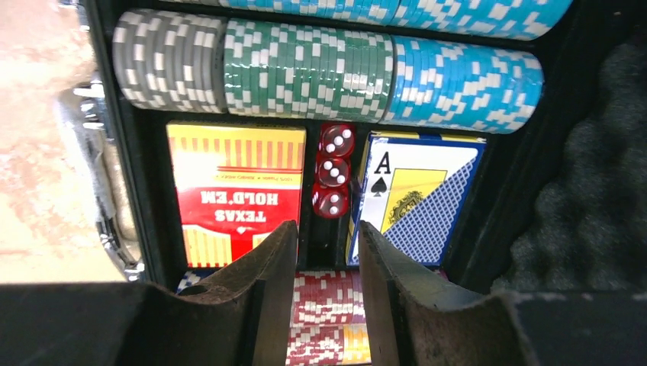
- From where this photo was taken, how far away is the red die at (329, 197)?
- 18.3 cm
